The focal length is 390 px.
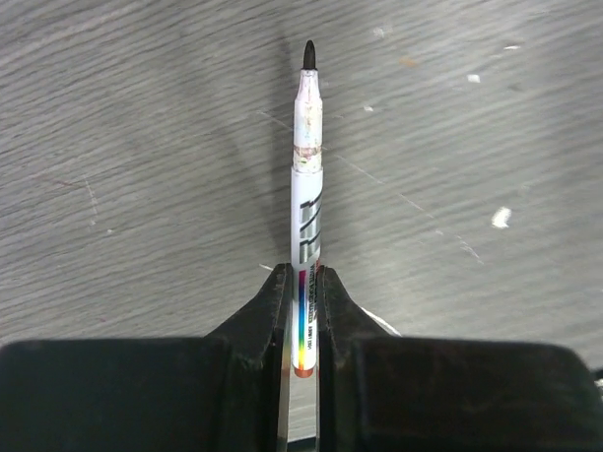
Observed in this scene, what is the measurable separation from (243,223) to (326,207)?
0.032 meters

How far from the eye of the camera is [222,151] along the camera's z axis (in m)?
0.132

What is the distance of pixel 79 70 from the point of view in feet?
0.385

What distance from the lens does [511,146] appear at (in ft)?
0.440

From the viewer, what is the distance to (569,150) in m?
0.136

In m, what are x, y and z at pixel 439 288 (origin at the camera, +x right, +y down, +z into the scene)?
(0.060, 0.027, 0.167)

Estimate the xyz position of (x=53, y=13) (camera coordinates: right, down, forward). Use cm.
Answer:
(-7.0, -6.0, 11.0)

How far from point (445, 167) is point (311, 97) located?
0.057 m

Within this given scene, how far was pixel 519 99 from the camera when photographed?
12.6 centimetres

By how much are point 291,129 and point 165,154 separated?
4.4 centimetres

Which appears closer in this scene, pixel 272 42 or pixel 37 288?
pixel 272 42

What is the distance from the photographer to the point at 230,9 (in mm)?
110

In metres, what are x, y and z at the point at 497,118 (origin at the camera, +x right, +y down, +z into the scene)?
(0.066, -0.036, 0.129)

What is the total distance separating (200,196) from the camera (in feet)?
0.461

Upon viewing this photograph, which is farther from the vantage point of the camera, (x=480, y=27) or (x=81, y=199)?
(x=81, y=199)

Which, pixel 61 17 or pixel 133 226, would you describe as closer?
pixel 61 17

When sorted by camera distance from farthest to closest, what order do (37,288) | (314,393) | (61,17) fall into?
(314,393), (37,288), (61,17)

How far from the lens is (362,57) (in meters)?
0.118

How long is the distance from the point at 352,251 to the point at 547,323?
0.350 feet

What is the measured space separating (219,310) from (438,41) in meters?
0.132

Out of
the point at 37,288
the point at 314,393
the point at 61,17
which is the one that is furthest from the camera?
the point at 314,393

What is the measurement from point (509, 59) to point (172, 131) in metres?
0.110

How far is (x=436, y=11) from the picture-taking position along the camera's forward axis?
112mm
